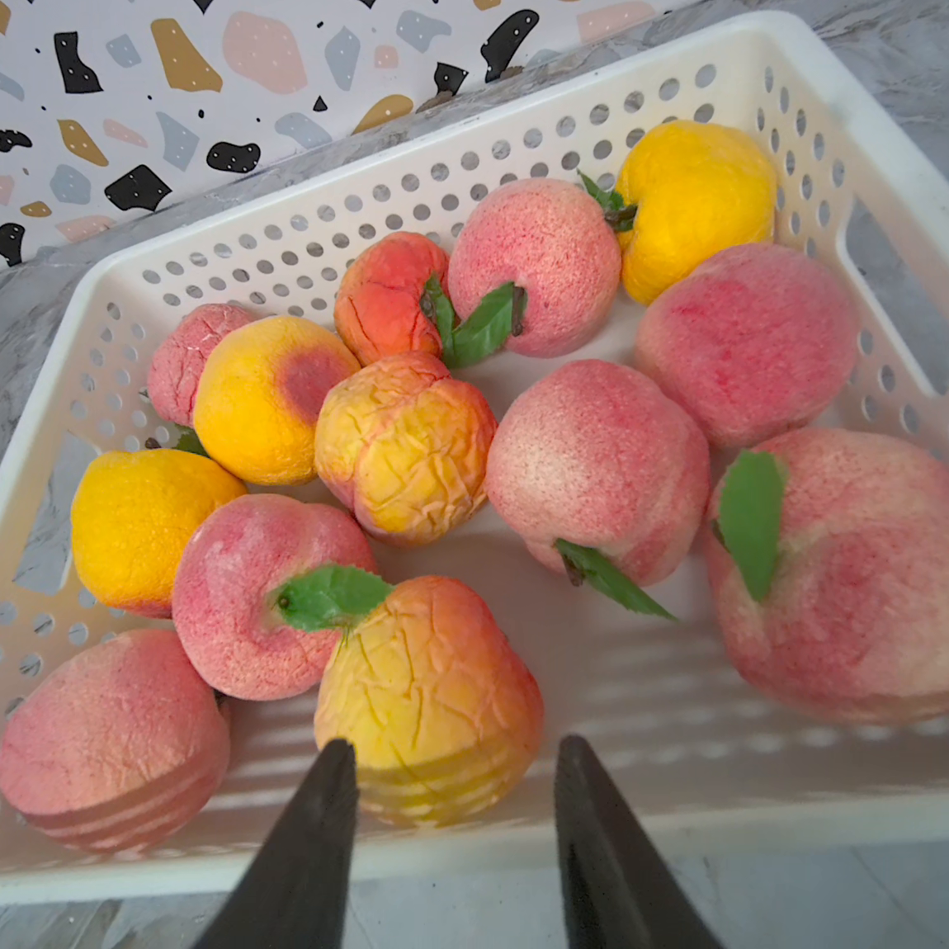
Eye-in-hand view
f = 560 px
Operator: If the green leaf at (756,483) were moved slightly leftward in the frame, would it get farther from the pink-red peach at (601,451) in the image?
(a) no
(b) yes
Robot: a
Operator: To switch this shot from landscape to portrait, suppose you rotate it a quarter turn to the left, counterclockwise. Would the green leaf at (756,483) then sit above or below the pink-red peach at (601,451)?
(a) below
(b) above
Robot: b
